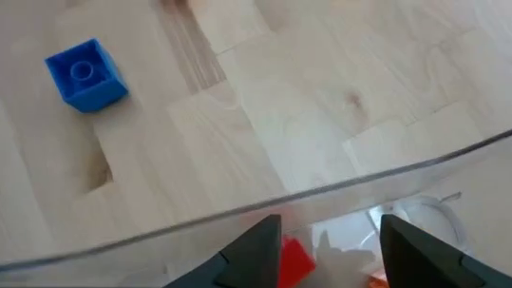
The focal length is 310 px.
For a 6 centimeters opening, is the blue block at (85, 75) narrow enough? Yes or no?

Yes.

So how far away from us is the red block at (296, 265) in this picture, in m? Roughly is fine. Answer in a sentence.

Along the camera's viewing axis, the red block at (296, 265) is 0.17 meters out.

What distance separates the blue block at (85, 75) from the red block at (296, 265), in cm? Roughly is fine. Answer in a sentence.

The distance from the blue block at (85, 75) to the red block at (296, 265) is 18 centimeters.

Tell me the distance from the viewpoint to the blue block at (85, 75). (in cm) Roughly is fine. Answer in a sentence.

In this image, the depth of the blue block at (85, 75) is roughly 19 centimeters.

